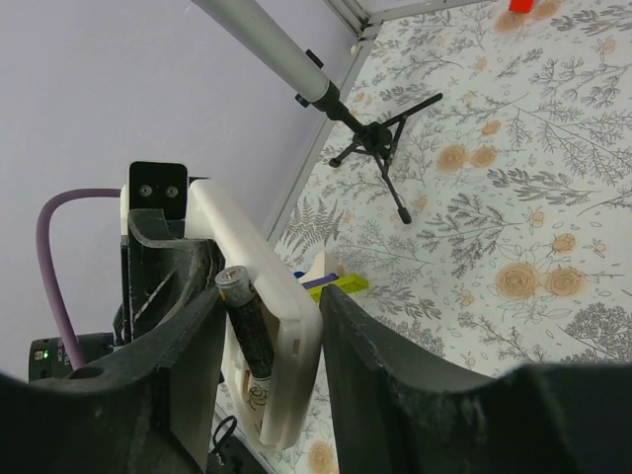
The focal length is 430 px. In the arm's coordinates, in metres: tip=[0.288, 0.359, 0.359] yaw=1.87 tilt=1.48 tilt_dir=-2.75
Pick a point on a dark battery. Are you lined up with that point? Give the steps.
Dark battery: at (243, 301)
Going straight down, the gripper lands at: (567, 419)
Gap right in the image ~ 0.009 m, ignoring height (the point only appears left of the landing spot because of the viewpoint)
Gap up in the image ~ -0.012 m, ignoring height (the point only appears above the landing spot because of the viewpoint)
Image right, in the arm's axes = (cos(yaw), sin(yaw)) = (cos(1.87), sin(1.87)) = (-0.295, 0.956)
Image up, in the arm's axes = (-sin(yaw), cos(yaw)) = (-0.956, -0.295)
Move = gap right * image right + gap up * image up = 0.009 * (-0.295, 0.956) + (-0.012) * (-0.956, -0.295) = (0.009, 0.012) m
Goal = tip + move = (0.288, 0.359) + (0.009, 0.012) = (0.297, 0.371) m
Distance to move = sqrt(0.009**2 + 0.012**2) = 0.015 m
Lined up (within 0.02 m)? 0.015 < 0.02, so yes
